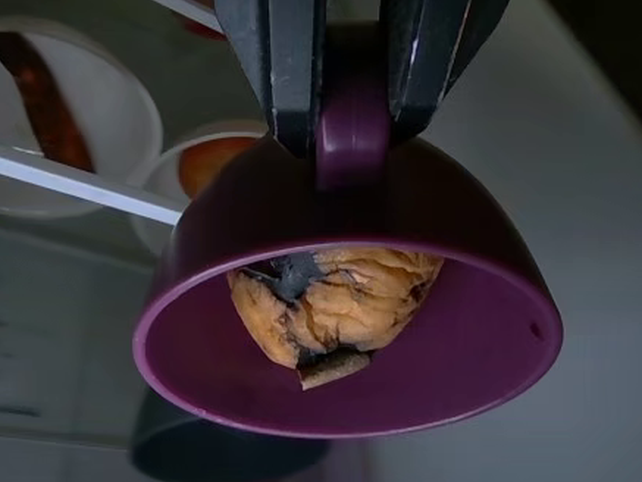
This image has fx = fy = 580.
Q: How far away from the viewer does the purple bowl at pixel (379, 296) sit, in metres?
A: 0.133 metres
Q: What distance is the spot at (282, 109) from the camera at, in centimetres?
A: 8.4 centimetres
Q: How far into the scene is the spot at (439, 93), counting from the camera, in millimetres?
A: 82 millimetres
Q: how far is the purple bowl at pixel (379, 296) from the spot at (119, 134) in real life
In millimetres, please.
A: 252 millimetres
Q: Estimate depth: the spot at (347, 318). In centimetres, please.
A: 13.9 centimetres
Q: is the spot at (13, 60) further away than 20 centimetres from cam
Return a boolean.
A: true
